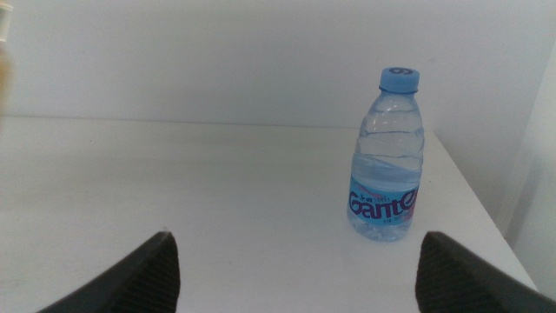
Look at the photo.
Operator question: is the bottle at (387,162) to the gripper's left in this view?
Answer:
No
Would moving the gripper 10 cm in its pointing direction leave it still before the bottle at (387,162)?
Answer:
Yes
